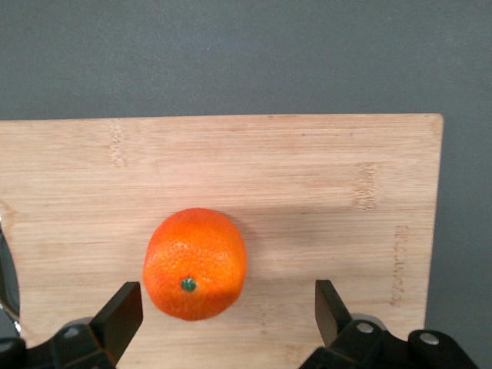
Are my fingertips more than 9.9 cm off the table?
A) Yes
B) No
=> B
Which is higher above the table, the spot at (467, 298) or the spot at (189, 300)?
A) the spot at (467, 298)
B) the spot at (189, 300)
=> B
